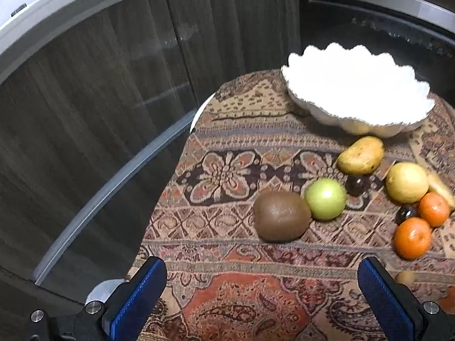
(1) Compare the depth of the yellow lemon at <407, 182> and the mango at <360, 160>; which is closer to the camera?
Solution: the yellow lemon
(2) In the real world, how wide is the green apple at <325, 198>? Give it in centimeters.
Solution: ~4.7cm
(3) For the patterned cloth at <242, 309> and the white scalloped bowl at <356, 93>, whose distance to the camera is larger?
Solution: the white scalloped bowl
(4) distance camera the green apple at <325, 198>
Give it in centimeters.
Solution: ~25.5cm
